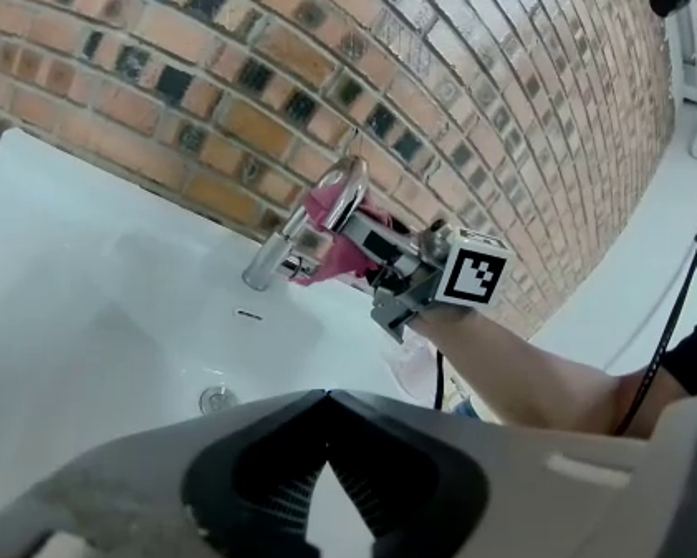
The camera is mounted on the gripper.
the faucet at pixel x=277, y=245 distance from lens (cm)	36
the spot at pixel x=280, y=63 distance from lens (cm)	27
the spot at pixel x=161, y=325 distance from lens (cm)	27
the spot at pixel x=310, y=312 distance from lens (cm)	45
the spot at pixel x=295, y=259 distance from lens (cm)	39
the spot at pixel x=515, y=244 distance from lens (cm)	61
